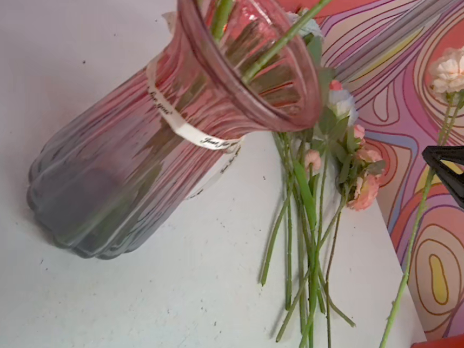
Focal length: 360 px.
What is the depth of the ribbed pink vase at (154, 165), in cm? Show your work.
True span ≈ 21.8 cm
Edges: (84, 256), (279, 6)
Span in the image = sqrt((279 - 84)^2 + (256 - 6)^2) = 317 px
Depth = focal length * true span / span in the image = 360 * 21.8 / 317 = 24.8 cm
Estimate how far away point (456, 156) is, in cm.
44.6
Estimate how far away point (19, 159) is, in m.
0.29
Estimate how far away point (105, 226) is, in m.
0.25
